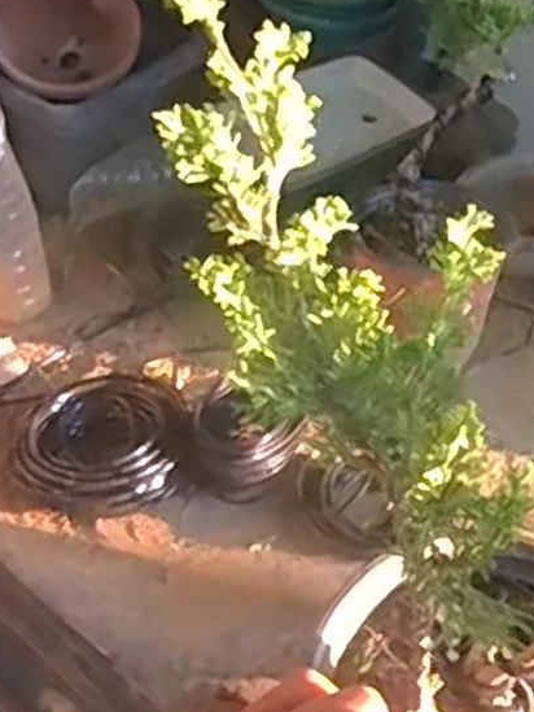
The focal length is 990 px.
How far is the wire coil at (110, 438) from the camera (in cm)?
59.6
